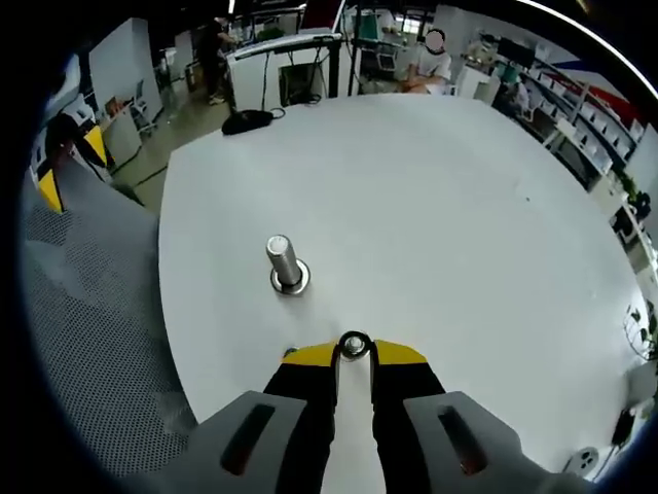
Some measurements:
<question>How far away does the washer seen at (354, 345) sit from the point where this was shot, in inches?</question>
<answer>5.0 inches.</answer>
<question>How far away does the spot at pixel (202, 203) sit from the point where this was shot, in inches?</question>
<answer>10.3 inches.</answer>
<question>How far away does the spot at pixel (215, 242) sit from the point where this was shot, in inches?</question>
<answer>9.0 inches.</answer>
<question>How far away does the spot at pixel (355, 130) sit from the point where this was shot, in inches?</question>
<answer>14.9 inches.</answer>
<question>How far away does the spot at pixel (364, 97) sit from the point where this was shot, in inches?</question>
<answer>19.8 inches.</answer>
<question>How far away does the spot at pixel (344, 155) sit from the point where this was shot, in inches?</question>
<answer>12.8 inches.</answer>
